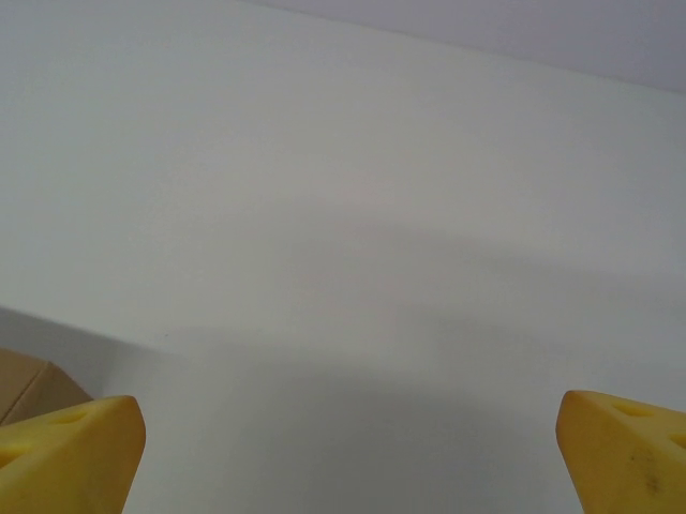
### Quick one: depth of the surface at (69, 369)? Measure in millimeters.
About 187 mm.

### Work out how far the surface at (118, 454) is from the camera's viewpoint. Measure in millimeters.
About 85 mm.

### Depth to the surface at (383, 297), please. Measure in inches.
About 9.0 in.

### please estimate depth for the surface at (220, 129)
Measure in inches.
About 11.9 in.

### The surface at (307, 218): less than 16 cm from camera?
Nope.

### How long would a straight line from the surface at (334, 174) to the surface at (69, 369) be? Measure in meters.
About 0.188 m.

